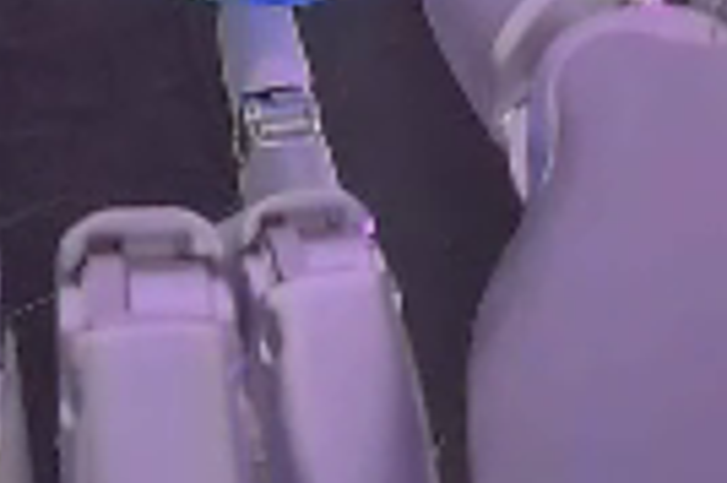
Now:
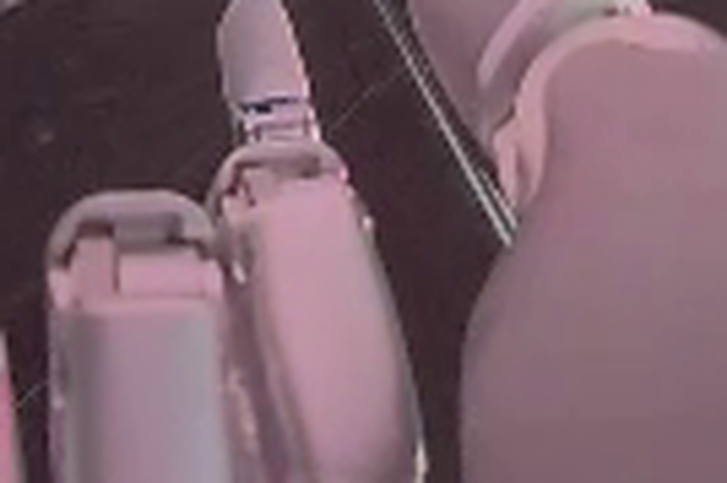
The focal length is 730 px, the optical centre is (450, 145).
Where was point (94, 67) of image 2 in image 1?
out of view
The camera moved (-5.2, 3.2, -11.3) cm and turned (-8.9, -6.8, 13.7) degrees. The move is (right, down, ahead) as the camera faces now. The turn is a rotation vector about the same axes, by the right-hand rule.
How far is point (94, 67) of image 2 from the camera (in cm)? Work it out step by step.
Same point in image 1: out of view, so can't triangulate
Depth by eye ≈ 71.5 cm
